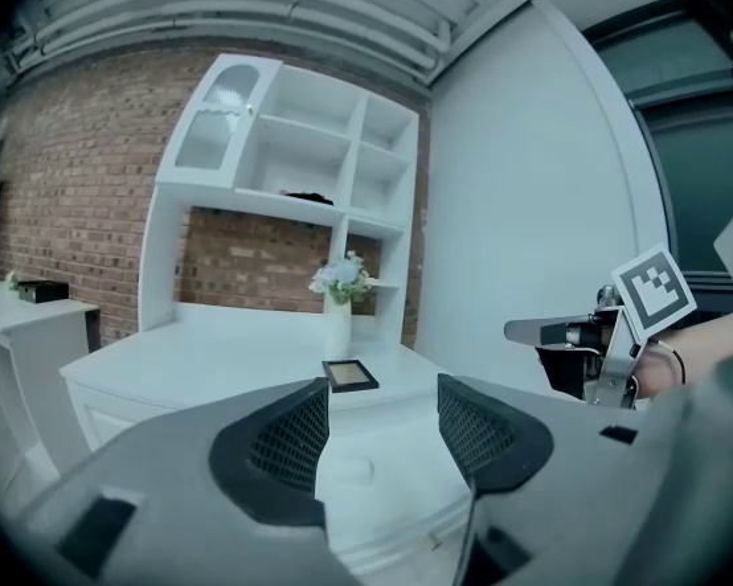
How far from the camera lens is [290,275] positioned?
36.63 inches

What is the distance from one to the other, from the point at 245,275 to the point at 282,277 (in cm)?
17.3

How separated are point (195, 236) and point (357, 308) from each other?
0.873 meters

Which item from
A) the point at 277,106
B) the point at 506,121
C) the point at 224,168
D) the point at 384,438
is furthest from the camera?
the point at 277,106

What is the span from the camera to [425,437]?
0.433m

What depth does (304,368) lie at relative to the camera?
51.9 centimetres

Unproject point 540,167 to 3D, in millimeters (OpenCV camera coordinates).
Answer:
(668, -479, 525)

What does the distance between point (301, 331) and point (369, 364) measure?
421 mm

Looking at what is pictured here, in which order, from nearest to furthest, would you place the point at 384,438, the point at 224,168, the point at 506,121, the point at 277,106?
the point at 384,438
the point at 224,168
the point at 506,121
the point at 277,106

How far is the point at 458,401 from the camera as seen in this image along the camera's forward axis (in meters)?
0.093

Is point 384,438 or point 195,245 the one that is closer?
point 384,438

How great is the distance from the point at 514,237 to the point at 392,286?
0.537 meters

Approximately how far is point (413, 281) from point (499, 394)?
3.721ft

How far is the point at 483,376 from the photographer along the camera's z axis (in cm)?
75.5

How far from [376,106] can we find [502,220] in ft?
2.639

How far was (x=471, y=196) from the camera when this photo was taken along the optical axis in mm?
854

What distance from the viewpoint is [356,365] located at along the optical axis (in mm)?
549

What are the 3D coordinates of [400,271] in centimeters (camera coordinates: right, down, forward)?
(14.3, -9.0, 83.4)

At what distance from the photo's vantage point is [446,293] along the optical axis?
100.3cm

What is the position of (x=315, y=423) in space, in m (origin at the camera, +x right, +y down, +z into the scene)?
(-0.029, 0.073, 0.100)

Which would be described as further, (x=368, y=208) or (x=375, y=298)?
(x=375, y=298)

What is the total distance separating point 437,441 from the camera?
41.6 centimetres

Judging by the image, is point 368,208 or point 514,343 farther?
point 368,208
